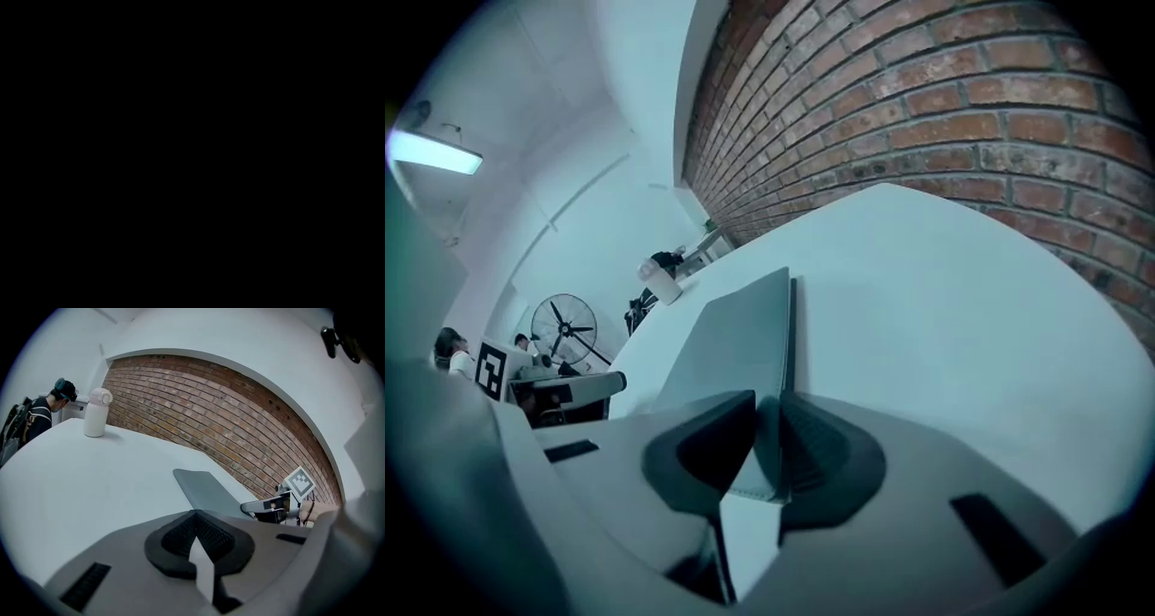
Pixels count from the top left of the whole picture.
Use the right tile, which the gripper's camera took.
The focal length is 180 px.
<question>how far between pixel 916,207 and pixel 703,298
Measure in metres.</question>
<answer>Best guess: 0.413 m.</answer>
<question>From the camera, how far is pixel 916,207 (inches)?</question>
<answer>Its depth is about 8.3 in.</answer>
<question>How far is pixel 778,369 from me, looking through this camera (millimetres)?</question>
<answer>That's 130 mm.</answer>
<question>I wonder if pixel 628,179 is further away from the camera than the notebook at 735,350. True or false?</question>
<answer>True</answer>
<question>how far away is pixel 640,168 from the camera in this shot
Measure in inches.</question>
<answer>61.4 in.</answer>
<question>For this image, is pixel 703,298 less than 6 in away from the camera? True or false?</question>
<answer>False</answer>
